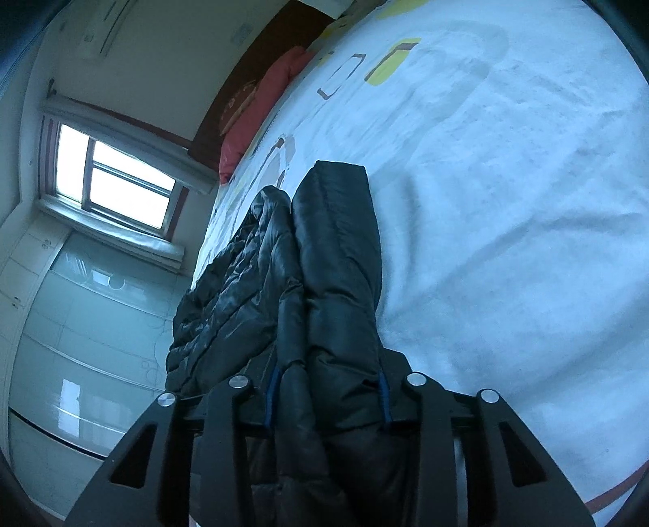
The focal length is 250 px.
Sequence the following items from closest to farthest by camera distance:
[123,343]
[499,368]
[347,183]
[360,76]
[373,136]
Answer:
1. [499,368]
2. [347,183]
3. [373,136]
4. [360,76]
5. [123,343]

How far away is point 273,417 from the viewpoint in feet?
0.220

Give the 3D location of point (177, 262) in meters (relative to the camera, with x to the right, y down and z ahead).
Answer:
(-1.490, -0.090, 2.148)

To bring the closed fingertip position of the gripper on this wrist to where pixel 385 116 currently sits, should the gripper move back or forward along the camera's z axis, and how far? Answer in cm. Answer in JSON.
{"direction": "forward", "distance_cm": 3.5}

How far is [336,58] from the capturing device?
0.411m

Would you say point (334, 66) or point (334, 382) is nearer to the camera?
point (334, 382)

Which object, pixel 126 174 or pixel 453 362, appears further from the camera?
pixel 126 174

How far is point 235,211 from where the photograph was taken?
56.5 centimetres

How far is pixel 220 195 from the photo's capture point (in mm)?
1286

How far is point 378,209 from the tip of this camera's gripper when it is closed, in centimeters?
7.8

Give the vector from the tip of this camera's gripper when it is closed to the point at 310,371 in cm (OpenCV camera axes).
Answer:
(-0.8, 0.2, -3.9)

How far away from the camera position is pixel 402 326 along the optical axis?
100 mm

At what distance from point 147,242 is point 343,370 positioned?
2.558m

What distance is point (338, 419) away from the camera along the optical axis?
0.249ft

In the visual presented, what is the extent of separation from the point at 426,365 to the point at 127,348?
2.350 m

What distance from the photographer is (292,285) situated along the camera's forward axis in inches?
4.56

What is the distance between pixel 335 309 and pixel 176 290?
105.30 inches

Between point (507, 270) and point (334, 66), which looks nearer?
point (507, 270)

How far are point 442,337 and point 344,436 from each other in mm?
50

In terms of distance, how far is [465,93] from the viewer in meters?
0.101

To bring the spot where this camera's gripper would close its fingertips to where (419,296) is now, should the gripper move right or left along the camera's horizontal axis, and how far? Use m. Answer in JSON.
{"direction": "right", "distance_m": 0.037}

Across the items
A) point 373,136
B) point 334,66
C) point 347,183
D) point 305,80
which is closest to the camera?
point 347,183

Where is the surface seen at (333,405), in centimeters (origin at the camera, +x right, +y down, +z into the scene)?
(0.2, 4.7, 7.9)

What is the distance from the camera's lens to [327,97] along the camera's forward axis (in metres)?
0.311

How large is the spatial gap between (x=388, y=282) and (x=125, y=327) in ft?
7.904

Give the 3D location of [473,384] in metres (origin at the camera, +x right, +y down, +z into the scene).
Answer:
(0.049, 0.038, 0.067)

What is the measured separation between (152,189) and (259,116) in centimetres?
149.7
